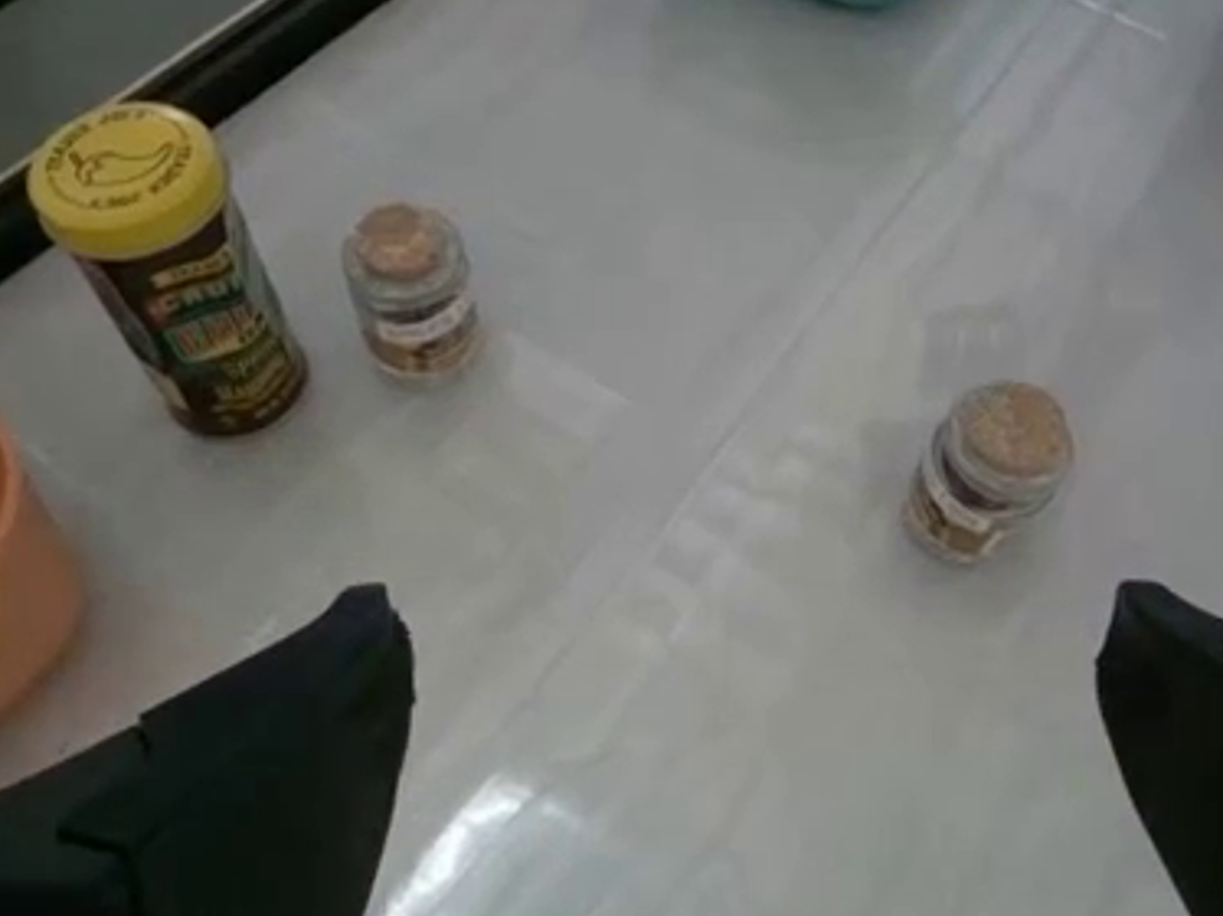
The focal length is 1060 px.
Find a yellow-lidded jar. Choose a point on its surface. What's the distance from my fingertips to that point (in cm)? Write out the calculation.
Where the fingertips would meet: at (755, 642), depth ≈ 11.0 cm
Yellow-lidded jar: at (174, 269), depth ≈ 29.6 cm
Forward = object depth − fingertip depth = 29.6 − 11.0 = 18.6 cm
Right of the fingertips ≈ -14.6 cm
Down from the fingertips ≈ -7.2 cm
Total distance = √(forward² + right² + down²) = √(18.6² + (-14.6)² + (-7.2)²) = 24.7 cm
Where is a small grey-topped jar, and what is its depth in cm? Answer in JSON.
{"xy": [995, 469], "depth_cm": 31.3}
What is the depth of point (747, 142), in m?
0.450
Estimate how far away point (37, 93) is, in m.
1.577
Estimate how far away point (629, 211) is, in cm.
42.7
